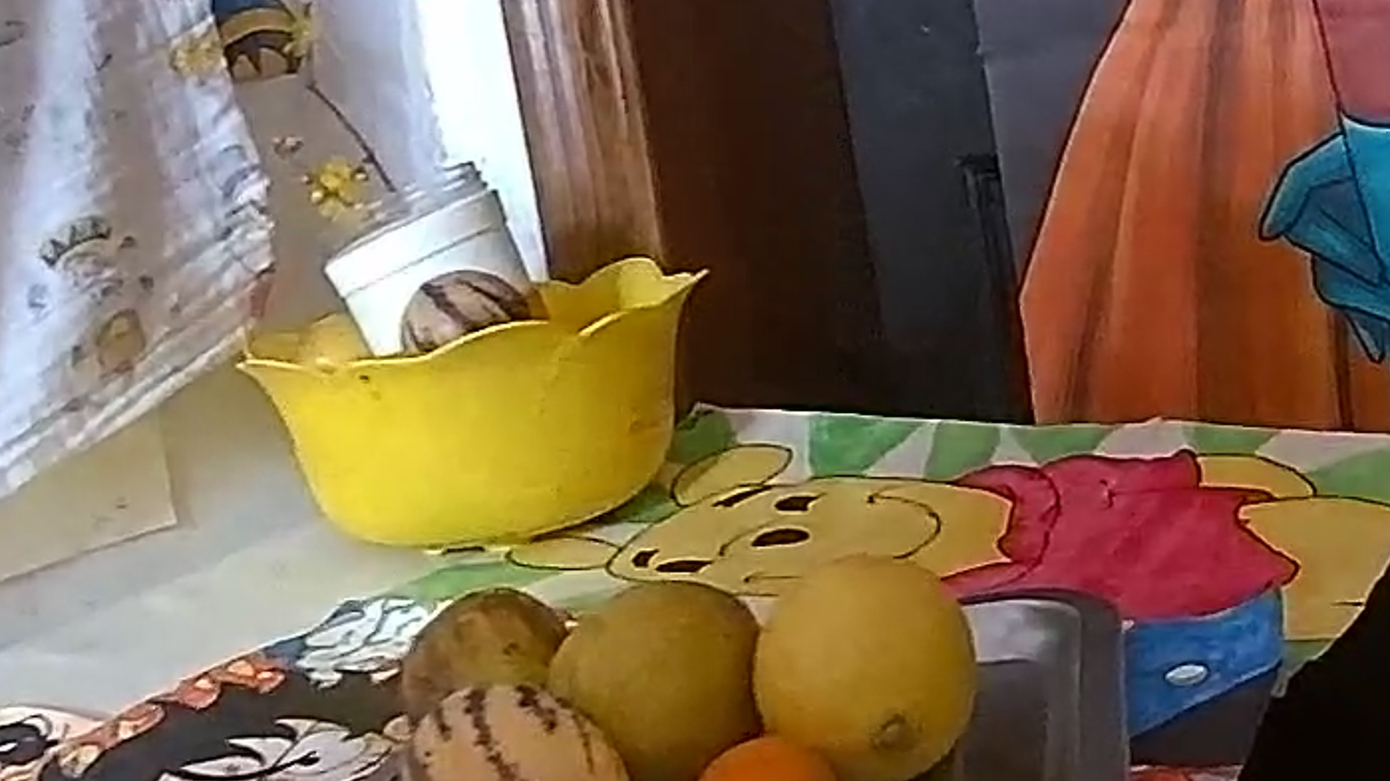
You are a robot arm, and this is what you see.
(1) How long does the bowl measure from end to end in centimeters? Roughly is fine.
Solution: About 17 cm.
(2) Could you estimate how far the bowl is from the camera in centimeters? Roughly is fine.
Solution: 60 cm or so.
